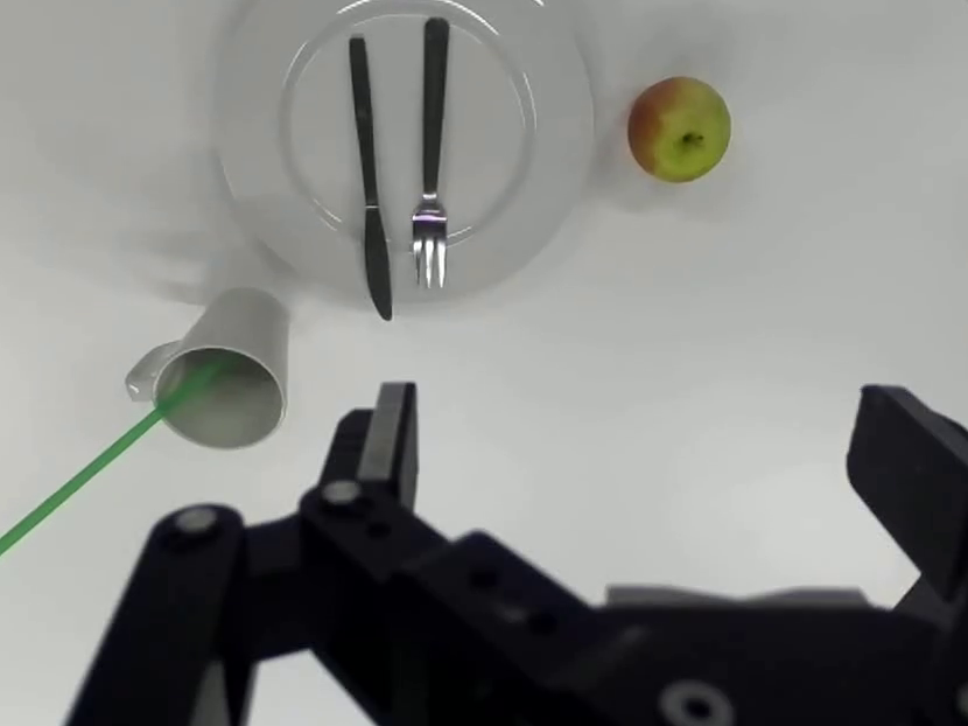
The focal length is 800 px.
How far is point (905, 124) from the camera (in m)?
0.579
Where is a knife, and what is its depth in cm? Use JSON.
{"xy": [378, 266], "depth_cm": 59.0}
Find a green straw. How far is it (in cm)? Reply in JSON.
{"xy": [208, 371], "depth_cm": 57.6}
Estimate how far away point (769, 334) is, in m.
0.662
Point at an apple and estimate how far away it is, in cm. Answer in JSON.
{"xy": [679, 130], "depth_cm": 51.6}
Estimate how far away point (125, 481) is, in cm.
70.2
